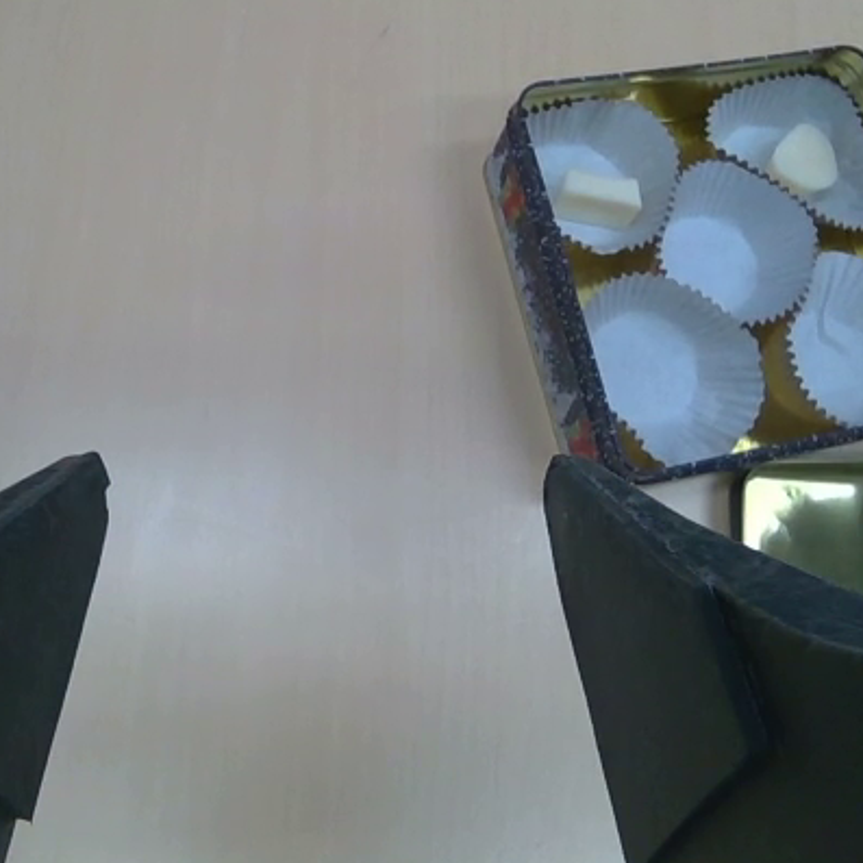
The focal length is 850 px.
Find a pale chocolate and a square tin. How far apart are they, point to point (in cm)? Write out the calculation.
Pale chocolate: at (603, 196), depth ≈ 37.1 cm
Square tin: at (529, 227), depth ≈ 35.6 cm
Offset in the image plane ≈ 3.9 cm
Depth offset = 37.1 - 35.6 = 1.5 cm
Straight-line distance = √(offset in the image plane² + depth offset²) = √(3.9² + 1.5²) = 4.2 cm
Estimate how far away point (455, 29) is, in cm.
41.8
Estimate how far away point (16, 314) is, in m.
0.358
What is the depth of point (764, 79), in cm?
38.5
